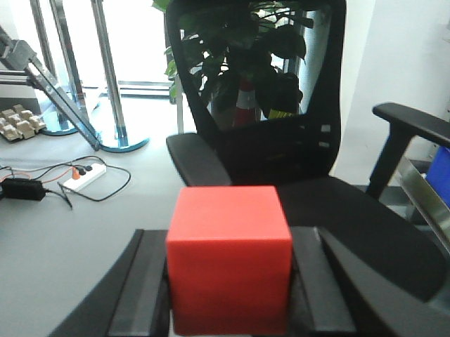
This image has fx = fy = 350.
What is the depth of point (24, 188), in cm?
161.9
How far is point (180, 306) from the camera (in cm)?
10.1
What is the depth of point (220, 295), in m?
0.100
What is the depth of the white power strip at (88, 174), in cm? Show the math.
Real span ≈ 22.8 cm
Edges: (68, 189), (104, 164)
Apparent span = √((104 - 68)² + (189 - 164)²) = 44 px
Depth = focal length · real span / apparent span = 350 · 22.8 / 44 = 181.4 cm
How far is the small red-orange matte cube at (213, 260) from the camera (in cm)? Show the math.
Real span ≈ 3.4 cm
Edges: (167, 261), (292, 259)
Apparent span = √((292 - 167)² + (261 - 259)²) = 125 px
Depth = focal length · real span / apparent span = 350 · 3.4 / 125 = 9.5 cm
